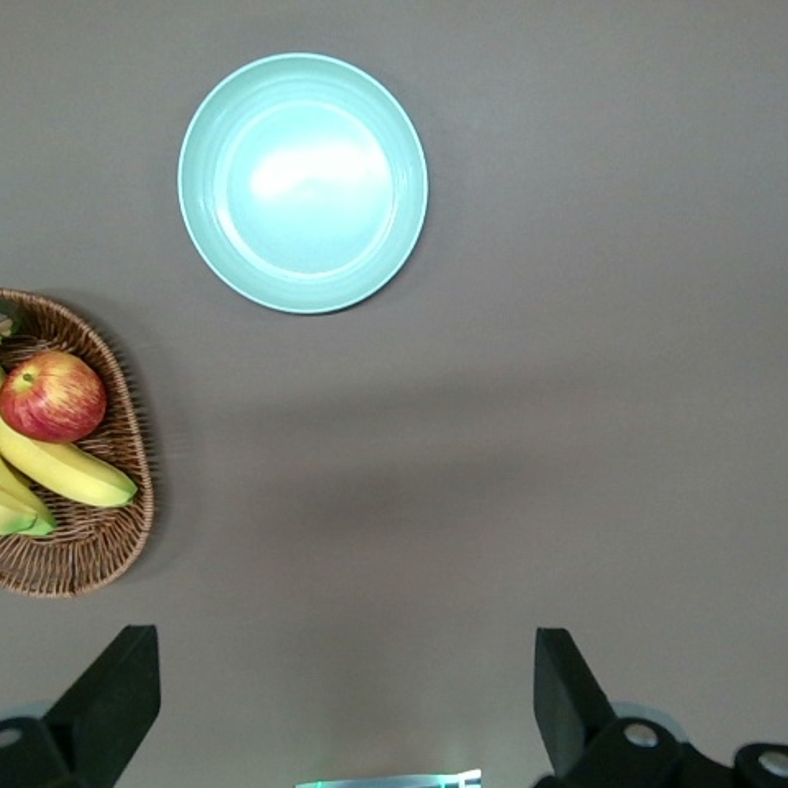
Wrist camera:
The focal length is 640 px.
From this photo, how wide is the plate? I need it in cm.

It's about 19.8 cm across.

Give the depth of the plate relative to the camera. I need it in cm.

It's 52.0 cm away.

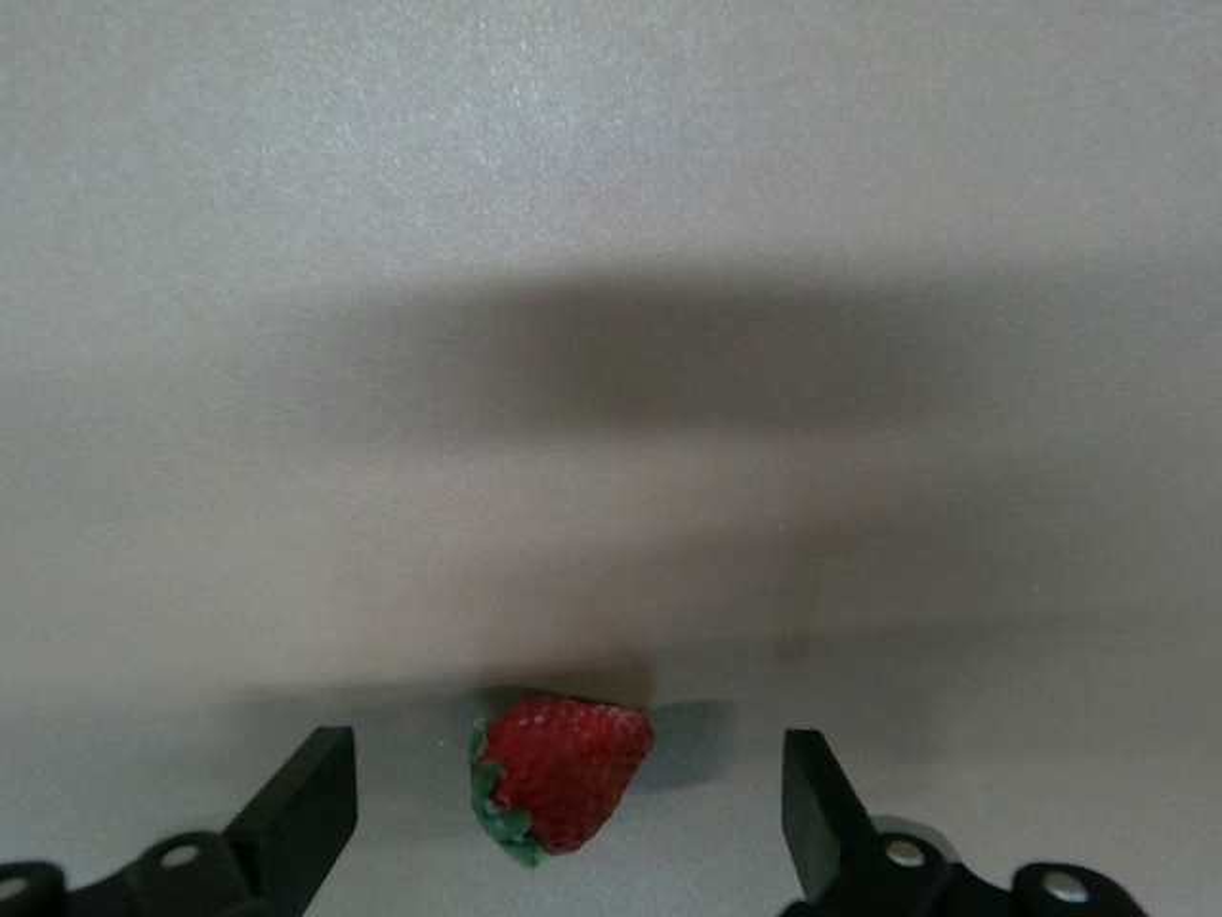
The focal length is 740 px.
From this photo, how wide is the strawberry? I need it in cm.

It's about 3.2 cm across.

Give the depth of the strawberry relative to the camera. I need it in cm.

It's 14.0 cm away.

